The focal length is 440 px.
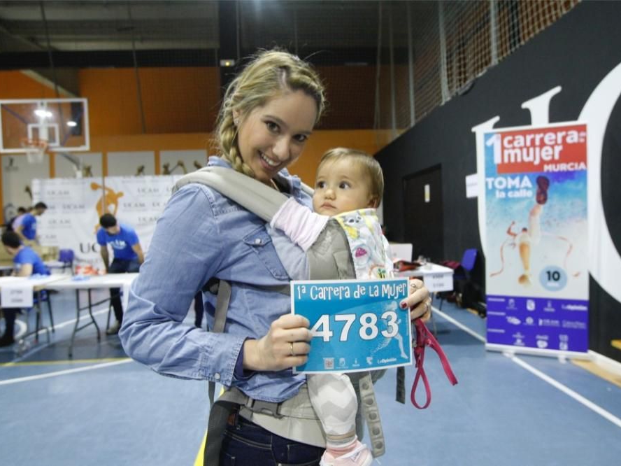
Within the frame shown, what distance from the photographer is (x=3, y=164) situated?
1154 cm

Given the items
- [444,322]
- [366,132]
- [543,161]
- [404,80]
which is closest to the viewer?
[543,161]

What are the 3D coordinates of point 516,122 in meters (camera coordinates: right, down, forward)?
(2.47, -1.33, 5.15)

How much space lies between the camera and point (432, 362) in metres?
4.38

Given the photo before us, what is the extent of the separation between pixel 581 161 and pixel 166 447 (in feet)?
13.5

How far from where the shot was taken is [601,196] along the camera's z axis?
3.87 m

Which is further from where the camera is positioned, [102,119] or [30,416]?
[102,119]

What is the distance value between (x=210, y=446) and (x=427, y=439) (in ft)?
7.86

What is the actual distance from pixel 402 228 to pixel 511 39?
205 inches

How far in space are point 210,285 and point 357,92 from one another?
11.9 m

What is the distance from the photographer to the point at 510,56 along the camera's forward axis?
5.20 m

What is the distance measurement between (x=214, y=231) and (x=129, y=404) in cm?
342

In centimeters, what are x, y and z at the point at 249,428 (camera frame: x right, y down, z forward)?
(-12, 39, 87)

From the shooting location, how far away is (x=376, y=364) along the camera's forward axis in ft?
2.68

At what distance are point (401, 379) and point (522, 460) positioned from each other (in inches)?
83.5

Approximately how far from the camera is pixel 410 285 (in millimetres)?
921

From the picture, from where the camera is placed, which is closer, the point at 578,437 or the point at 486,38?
the point at 578,437

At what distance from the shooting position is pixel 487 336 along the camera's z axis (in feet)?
14.9

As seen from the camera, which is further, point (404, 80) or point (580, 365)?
point (404, 80)

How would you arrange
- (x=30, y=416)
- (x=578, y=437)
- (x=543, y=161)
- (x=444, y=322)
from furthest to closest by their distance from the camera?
(x=444, y=322) → (x=543, y=161) → (x=30, y=416) → (x=578, y=437)

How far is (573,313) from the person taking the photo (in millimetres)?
4065

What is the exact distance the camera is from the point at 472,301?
6.37 meters

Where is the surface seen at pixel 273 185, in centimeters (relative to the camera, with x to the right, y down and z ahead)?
(-8, -11, 102)
